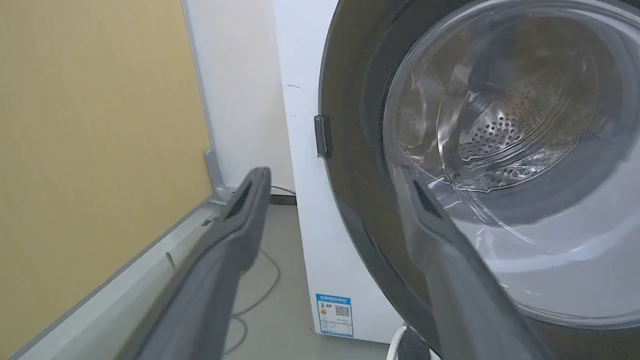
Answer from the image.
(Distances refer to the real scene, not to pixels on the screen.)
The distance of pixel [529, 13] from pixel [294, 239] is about 34 inches.
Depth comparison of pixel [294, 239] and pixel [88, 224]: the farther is pixel [294, 239].
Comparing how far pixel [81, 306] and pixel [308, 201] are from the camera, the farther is pixel [81, 306].
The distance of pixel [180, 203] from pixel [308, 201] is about 27 inches.
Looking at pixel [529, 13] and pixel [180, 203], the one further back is pixel [180, 203].
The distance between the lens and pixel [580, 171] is 16 inches.
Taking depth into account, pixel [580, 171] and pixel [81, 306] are 42 inches apart.
